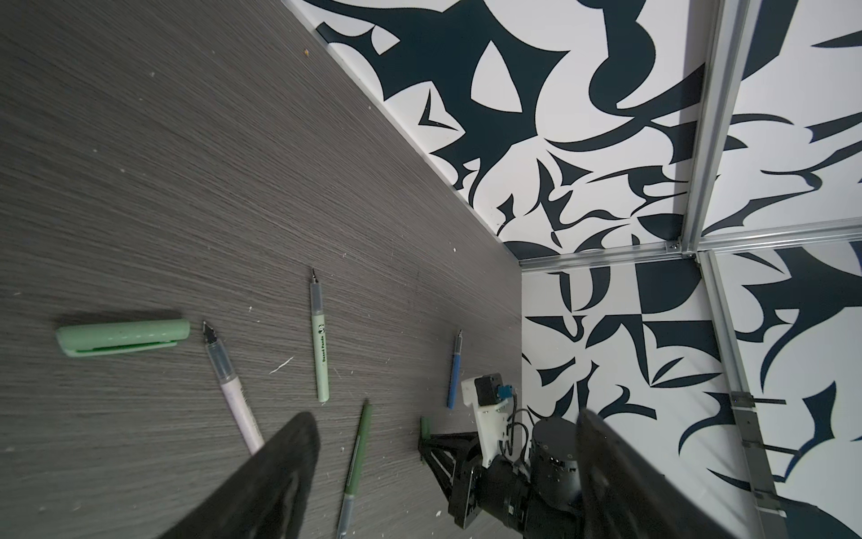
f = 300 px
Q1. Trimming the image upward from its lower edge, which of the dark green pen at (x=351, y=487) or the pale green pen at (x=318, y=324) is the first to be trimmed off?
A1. the dark green pen

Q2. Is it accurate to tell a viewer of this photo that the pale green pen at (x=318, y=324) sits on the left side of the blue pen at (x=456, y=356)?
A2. yes

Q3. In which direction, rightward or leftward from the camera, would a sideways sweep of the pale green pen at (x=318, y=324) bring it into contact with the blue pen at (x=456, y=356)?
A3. rightward

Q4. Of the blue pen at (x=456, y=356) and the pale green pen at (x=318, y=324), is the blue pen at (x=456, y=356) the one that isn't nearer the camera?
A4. yes

